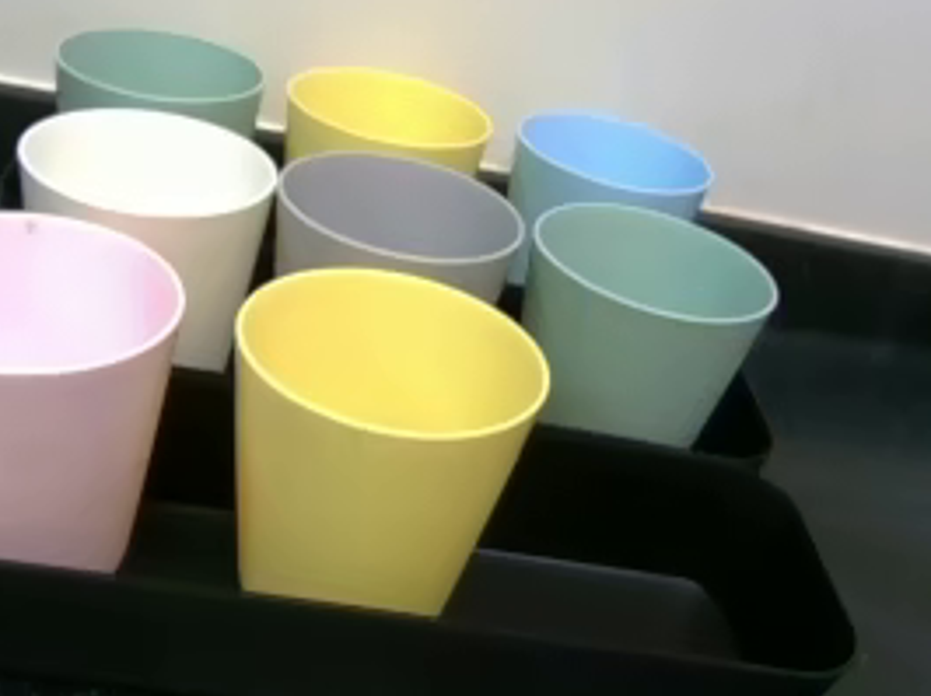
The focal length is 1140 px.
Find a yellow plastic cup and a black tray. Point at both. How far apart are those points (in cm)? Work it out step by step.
Yellow plastic cup: at (390, 368), depth: about 31.1 cm
Black tray: at (638, 596), depth: about 35.3 cm
Difference across the image: about 10.3 cm
Depth difference = 35.3 - 31.1 = 4.2 cm
Straight-line distance = sqrt(difference across the image^2 + depth difference^2) = sqrt(10.3^2 + 4.2^2) = 11.1 cm
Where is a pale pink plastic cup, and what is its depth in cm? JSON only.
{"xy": [15, 309], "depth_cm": 29.6}
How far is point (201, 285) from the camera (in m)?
0.335
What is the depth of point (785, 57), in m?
0.488
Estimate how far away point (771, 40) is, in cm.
48.4
